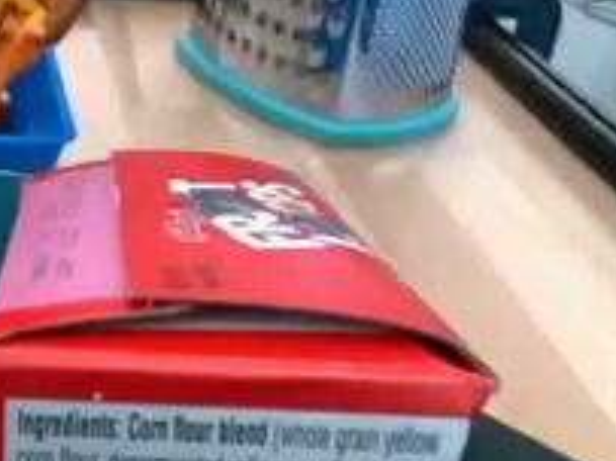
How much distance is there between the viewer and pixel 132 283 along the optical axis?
8.8cm

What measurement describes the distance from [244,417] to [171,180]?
0.046 m

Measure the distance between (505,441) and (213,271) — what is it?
0.095ft

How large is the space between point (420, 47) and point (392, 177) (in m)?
0.074

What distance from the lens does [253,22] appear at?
532 mm

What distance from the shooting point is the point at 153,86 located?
540 millimetres

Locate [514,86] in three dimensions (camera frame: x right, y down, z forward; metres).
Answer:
(0.118, -0.085, 0.623)

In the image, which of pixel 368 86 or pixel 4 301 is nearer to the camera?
pixel 4 301

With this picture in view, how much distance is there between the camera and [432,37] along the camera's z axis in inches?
20.80

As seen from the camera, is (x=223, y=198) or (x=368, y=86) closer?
(x=223, y=198)

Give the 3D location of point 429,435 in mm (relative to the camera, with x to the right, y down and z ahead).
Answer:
(9, 17, 84)

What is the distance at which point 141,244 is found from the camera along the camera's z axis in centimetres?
9.7

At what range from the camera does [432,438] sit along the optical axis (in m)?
0.084

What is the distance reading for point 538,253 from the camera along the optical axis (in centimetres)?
46.2

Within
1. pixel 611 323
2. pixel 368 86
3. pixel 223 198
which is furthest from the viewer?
pixel 368 86

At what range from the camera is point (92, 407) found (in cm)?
7.8

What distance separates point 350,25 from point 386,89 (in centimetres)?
4.0

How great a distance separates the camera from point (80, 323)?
3.22 inches

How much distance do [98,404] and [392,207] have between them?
1.311 feet

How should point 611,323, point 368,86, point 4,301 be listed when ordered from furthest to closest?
1. point 368,86
2. point 611,323
3. point 4,301

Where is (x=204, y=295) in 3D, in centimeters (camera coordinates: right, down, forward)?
(-0.9, 0.6, 8.6)

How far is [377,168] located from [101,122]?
0.455 feet
